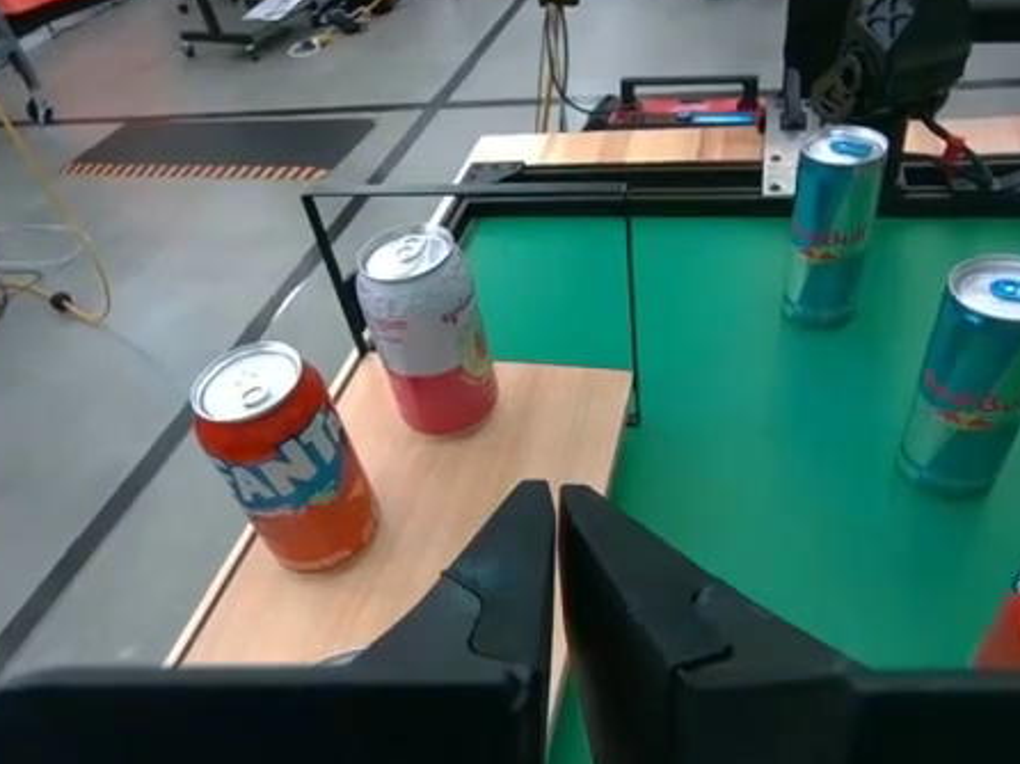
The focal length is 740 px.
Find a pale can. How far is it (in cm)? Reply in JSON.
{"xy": [431, 330], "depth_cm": 40.6}
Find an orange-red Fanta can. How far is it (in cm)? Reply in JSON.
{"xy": [282, 456], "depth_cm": 34.4}
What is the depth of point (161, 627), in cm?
144.6
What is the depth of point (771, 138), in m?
0.713
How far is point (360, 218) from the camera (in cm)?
248.1
